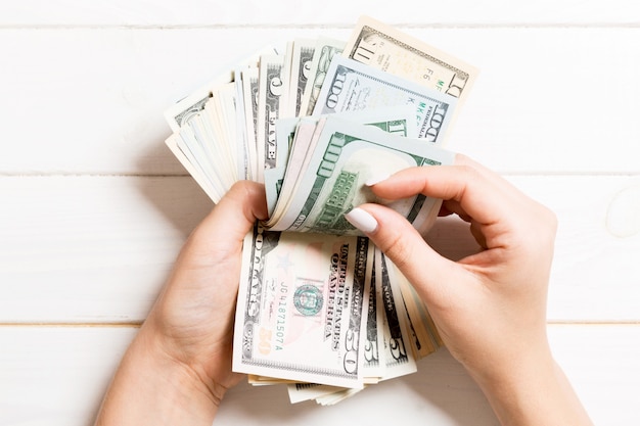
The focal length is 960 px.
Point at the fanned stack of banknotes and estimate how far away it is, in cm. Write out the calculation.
Location: (310, 194)
Opposite edges: (319, 403), (331, 41)
Size in the image = √((331 − 319)² + (403 − 41)²) = 362 px
Real size ≈ 19.0 cm
Distance from the camera = focal length × real size ÷ size in the image = 960 × 19.0 ÷ 362 = 50.4 cm
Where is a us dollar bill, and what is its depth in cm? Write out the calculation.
Location: (350, 177)
Opposite edges: (266, 224), (450, 152)
Size in the image = √((450 − 266)² + (224 − 152)²) = 198 px
Real size ≈ 9.8 cm
Distance from the camera = focal length × real size ÷ size in the image = 960 × 9.8 ÷ 198 = 47.5 cm
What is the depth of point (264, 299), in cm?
50.5
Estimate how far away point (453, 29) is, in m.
0.55
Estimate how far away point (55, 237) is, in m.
0.54
